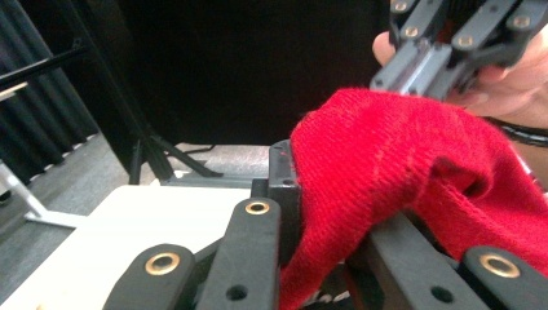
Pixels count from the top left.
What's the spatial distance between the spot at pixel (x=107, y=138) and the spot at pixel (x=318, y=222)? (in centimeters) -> About 160.2 cm.
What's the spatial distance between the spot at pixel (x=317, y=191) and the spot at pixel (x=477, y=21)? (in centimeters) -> About 12.3 cm.
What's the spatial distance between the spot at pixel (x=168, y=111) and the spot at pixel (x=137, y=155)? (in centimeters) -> About 28.8 cm.
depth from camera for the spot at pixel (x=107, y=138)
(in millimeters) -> About 1423 mm.
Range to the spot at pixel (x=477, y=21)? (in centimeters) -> About 13.1 cm.
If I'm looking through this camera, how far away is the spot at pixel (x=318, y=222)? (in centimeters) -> About 7.5 cm.
